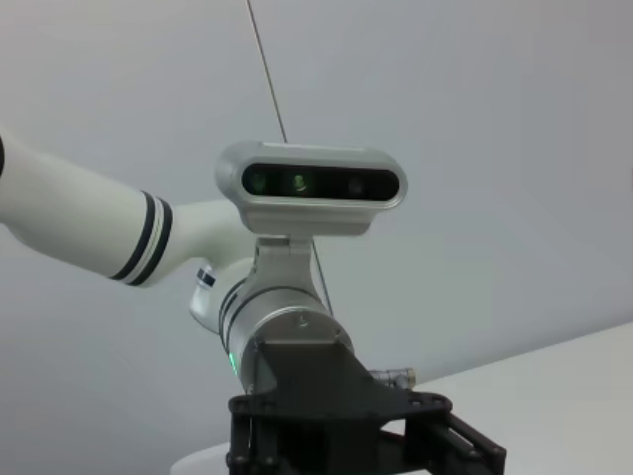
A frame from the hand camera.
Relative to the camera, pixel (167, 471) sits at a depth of 896 mm.
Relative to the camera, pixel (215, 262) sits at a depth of 590 mm.
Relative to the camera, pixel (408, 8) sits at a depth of 890 mm.
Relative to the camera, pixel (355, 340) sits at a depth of 918 mm.
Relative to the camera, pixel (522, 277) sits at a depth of 940 mm.
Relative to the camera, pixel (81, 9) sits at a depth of 841 mm.
